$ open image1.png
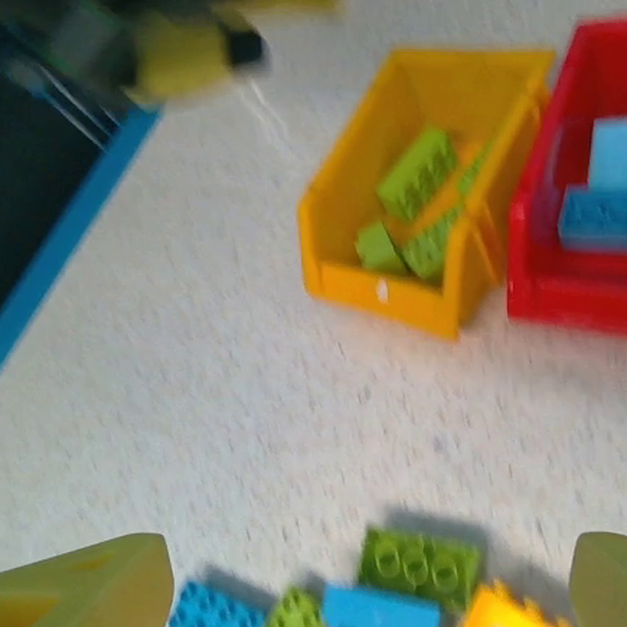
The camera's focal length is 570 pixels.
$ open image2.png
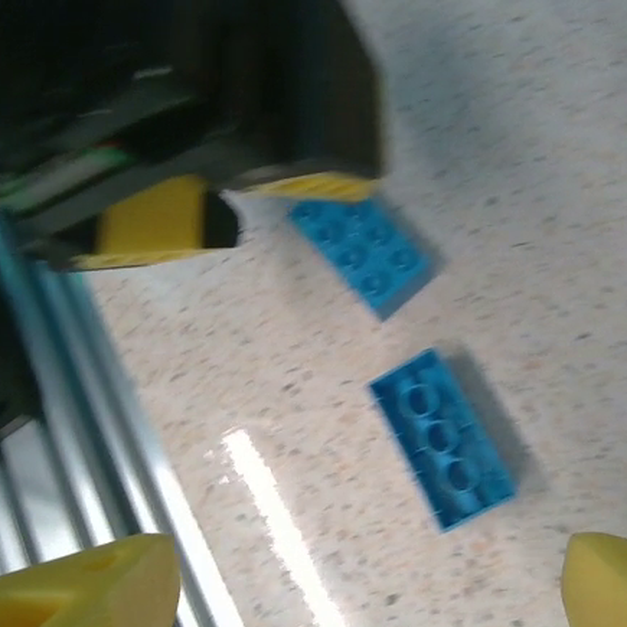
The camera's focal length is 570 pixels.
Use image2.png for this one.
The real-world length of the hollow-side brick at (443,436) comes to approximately 6.3 centimeters.
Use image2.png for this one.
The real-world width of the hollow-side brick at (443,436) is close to 3.1 centimeters.
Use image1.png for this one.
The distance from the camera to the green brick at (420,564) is 29.8 centimeters.
